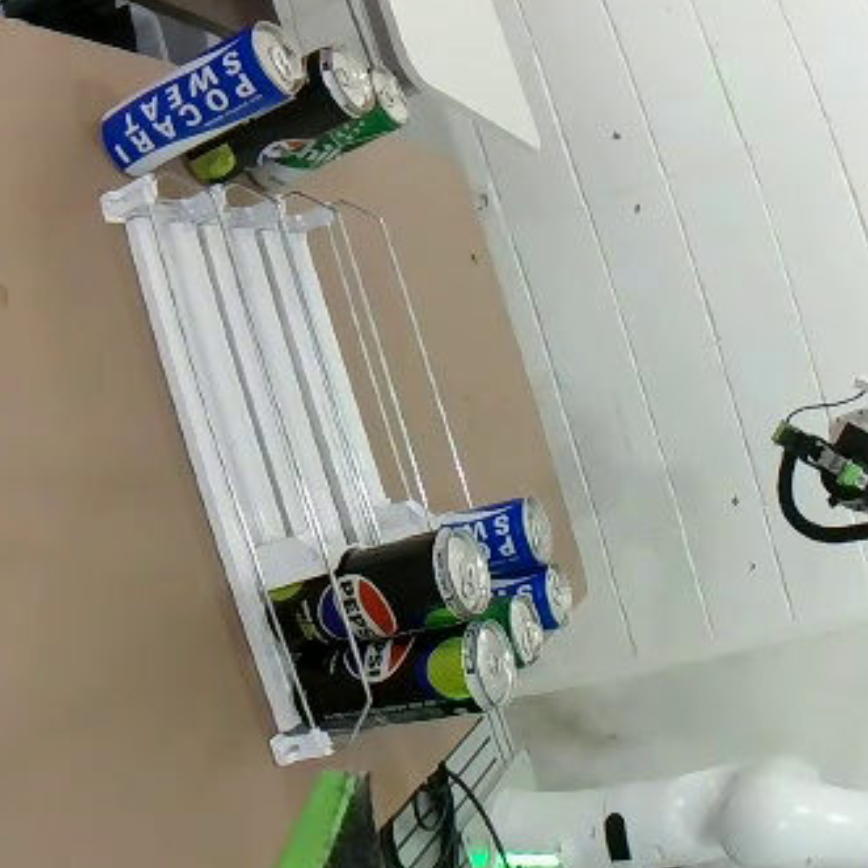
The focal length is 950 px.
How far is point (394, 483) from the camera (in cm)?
80.8
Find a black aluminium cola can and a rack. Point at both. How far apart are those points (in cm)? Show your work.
Black aluminium cola can: pixel (394, 583), depth ≈ 54.9 cm
Rack: pixel (276, 439), depth ≈ 65.7 cm
Gap across the image ≈ 13.6 cm
Depth gap = 65.7 − 54.9 = 10.8 cm
Total distance = √(gap across the image² + depth gap²) = √(13.6² + 10.8²) = 17.4 cm
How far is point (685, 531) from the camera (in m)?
2.016
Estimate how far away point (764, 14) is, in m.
1.780
